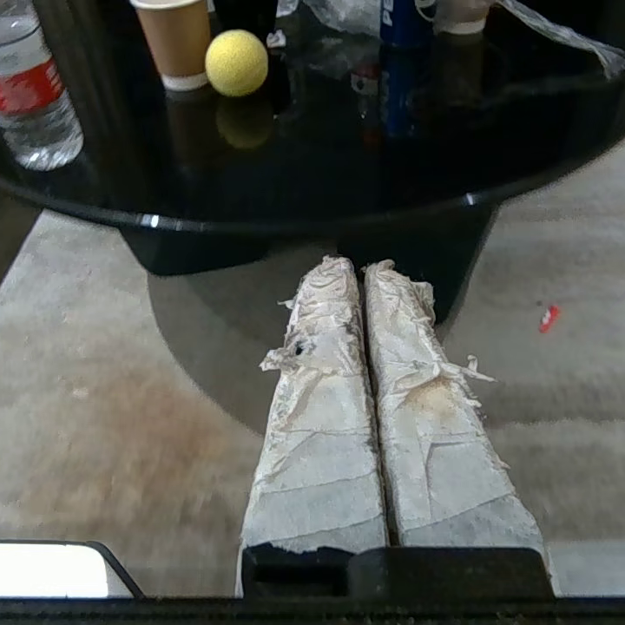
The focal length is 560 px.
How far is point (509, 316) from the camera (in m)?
0.928
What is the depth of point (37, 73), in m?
0.484
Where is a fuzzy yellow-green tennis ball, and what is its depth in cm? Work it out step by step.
Position in the image: (236, 62)
Opposite edges: (205, 63), (267, 63)
Span in pixels = 267 - 205 = 62 px
True span ≈ 6.6 cm
Depth = focal length × true span / span in pixels = 560 × 6.6 / 62 = 59.6 cm
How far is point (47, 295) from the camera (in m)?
1.042
